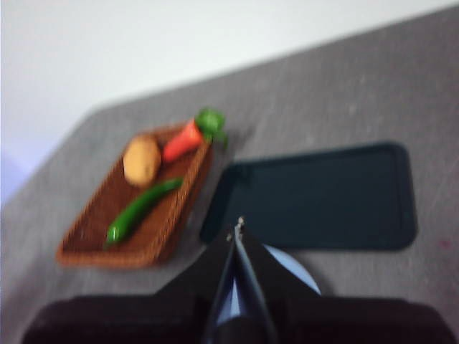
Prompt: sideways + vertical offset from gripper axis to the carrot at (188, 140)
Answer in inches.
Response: left 3 in, down 3 in

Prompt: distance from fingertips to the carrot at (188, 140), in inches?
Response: approximately 17 in

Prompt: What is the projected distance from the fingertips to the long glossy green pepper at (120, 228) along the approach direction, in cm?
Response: approximately 32 cm

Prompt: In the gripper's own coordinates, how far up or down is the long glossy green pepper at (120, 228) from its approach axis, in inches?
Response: down 7 in

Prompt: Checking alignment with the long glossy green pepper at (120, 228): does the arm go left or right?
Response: left

